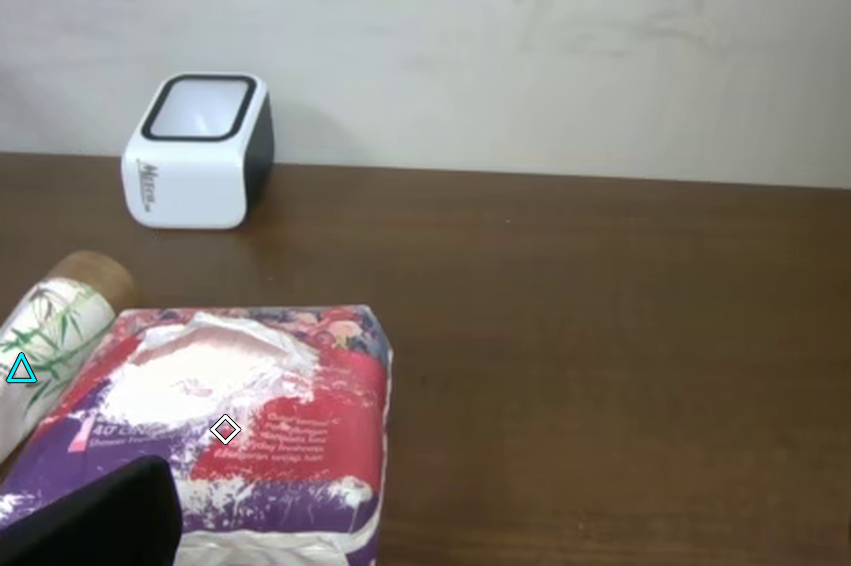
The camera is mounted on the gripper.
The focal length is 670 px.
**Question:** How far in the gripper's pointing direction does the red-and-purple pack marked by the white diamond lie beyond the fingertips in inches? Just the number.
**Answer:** 5.1

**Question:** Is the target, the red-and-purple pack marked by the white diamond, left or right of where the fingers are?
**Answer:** left

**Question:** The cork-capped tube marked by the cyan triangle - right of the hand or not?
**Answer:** no

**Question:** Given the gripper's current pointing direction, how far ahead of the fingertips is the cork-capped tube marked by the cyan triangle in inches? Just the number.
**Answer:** 7.2

